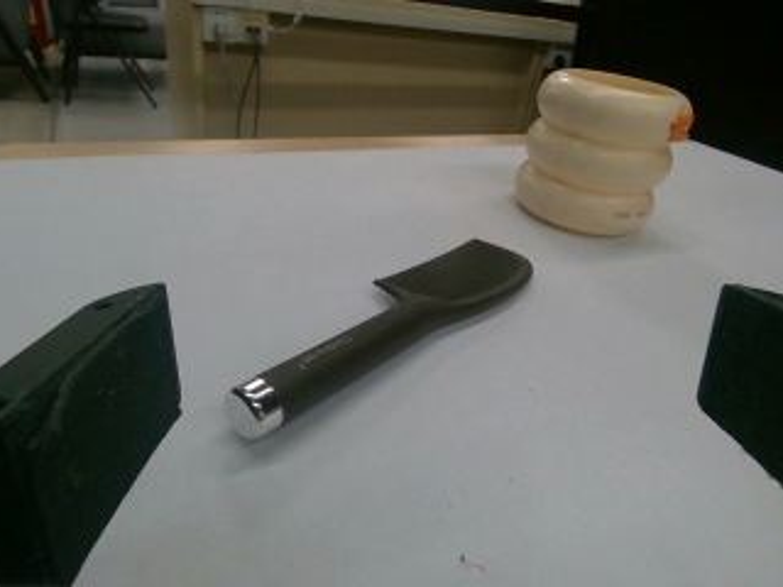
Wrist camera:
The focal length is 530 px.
A person facing the same way as the camera: which side of the cup is the handle on for them, left or right? -> Left.
If a ripple spread out evenly in all directions from the camera, which object would it pass first, the cup or the handle? -> The handle.
If y counts upward from the bottom of the image, does min(y of the cup, y of the handle) equal the y of the cup? -> No.
A caption banner slides in from one edge of the photo. From which edge, bottom or top, must it come to cover the handle before the cup? -> Bottom.
Starting at the cup in the picture, which horizontal direction leads away from the handle, right or left? -> Right.
